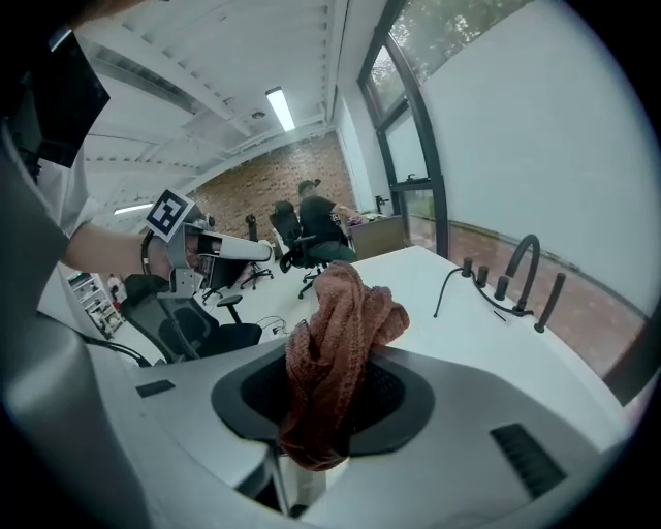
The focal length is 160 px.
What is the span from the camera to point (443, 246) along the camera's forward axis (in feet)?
4.07

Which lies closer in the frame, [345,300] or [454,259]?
[345,300]

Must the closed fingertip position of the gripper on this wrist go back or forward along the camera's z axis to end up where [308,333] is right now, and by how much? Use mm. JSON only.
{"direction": "back", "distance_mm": 23}

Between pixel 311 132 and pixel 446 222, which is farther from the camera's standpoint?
pixel 311 132

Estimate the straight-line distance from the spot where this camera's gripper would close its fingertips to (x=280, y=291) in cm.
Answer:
207.6

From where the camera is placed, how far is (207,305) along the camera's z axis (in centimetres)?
205.3

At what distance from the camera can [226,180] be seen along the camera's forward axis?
2.62m

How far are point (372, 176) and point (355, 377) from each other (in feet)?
7.25

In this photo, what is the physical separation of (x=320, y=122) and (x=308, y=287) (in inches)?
116.38

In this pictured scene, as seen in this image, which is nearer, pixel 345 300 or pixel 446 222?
pixel 345 300

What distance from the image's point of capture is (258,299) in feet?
6.62

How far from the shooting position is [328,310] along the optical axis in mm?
86

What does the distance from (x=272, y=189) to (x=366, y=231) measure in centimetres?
239.9

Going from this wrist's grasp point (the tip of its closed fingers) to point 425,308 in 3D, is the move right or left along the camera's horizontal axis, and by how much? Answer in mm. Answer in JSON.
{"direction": "right", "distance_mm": 611}

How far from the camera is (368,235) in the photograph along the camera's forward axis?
124.4 centimetres

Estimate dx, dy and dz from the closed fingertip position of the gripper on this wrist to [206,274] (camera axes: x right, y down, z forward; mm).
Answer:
(-182, -33, 99)

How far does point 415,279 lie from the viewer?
37.72 inches

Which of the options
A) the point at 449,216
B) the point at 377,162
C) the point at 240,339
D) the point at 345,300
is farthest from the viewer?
the point at 377,162

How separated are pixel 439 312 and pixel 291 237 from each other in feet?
4.51

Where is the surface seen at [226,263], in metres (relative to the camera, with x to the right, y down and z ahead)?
(-0.160, 0.004, 0.221)

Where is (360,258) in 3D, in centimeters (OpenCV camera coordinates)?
(28.3, -2.2, 132.2)

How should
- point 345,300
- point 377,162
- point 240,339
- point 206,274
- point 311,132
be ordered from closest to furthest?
point 345,300 → point 206,274 → point 240,339 → point 377,162 → point 311,132

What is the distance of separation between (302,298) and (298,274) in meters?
0.62

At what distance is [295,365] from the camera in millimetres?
71

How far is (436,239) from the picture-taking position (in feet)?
4.23

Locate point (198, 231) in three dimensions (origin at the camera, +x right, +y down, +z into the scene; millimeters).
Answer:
(-176, -40, 175)

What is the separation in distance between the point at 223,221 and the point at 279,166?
5.347 feet
